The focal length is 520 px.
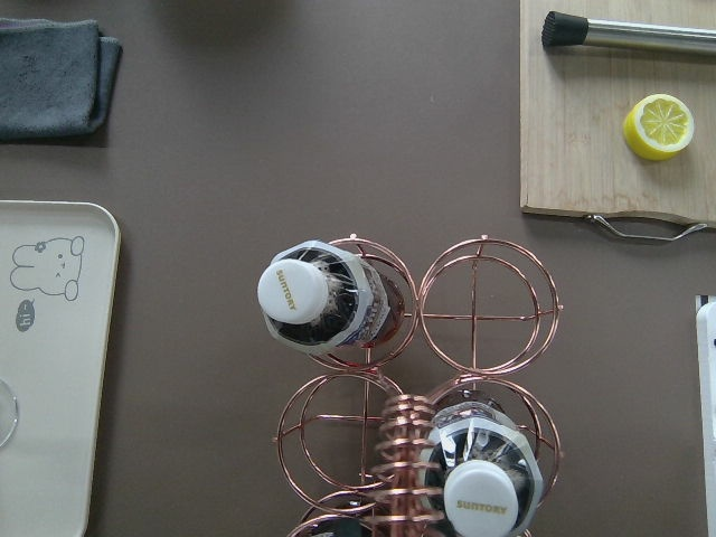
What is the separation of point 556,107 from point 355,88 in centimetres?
19.8

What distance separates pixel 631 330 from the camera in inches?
18.85

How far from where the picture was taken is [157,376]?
1.502 ft

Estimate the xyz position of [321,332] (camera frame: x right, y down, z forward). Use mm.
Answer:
(-19, 32, 269)

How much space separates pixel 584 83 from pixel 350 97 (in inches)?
9.10

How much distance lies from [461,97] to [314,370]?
0.997 feet

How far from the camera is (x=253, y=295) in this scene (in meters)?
0.475

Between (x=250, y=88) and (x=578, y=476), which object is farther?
(x=250, y=88)

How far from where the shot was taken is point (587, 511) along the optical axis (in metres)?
0.446

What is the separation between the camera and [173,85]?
51.4cm

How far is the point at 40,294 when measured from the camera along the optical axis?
467mm

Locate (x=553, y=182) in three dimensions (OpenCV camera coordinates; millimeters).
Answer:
(183, -84, 490)

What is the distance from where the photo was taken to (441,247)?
0.490 metres

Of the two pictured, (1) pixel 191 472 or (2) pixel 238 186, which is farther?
(2) pixel 238 186

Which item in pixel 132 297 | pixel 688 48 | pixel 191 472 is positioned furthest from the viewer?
pixel 688 48

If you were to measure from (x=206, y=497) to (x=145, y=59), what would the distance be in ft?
1.373

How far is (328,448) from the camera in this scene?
17.71 inches

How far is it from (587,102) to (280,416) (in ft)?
1.369

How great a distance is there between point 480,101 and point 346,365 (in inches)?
11.55

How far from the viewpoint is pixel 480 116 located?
517 millimetres

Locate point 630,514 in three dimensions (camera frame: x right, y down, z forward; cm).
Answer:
(23.4, 20.9, 44.7)

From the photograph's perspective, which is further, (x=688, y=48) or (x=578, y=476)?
(x=688, y=48)

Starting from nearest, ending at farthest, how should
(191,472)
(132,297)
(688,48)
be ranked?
(191,472) → (132,297) → (688,48)
